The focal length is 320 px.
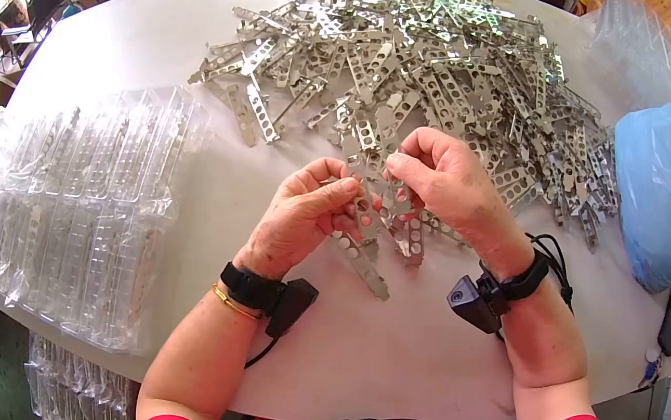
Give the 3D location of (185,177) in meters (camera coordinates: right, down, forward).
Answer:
(-0.210, -0.047, 0.412)

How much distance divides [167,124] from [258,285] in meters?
0.246

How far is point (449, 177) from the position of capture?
0.258 metres

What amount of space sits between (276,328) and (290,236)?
0.109 meters

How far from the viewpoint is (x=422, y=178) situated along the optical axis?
267mm

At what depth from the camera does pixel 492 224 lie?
24.3 centimetres

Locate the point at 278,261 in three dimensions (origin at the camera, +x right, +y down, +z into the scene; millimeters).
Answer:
(-59, 54, 326)

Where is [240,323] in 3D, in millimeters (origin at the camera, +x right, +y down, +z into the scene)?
(-99, 120, 313)

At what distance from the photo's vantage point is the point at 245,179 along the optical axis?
0.413 m

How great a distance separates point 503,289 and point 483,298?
2.3cm

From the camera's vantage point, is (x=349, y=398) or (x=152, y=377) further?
(x=349, y=398)

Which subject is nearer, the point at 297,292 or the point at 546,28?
the point at 297,292

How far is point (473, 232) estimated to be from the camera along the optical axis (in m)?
0.251

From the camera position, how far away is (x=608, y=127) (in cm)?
42.2

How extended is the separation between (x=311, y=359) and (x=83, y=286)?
30.4cm

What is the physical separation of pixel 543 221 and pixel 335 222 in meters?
0.297

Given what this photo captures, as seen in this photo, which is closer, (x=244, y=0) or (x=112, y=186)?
(x=112, y=186)

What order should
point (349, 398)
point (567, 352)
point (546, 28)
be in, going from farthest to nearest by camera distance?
1. point (546, 28)
2. point (349, 398)
3. point (567, 352)

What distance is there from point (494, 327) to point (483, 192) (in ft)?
0.456

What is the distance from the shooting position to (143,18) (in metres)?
0.591

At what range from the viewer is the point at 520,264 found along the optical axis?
0.246 meters

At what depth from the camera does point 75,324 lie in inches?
11.27

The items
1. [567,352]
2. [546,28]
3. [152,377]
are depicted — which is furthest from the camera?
[546,28]
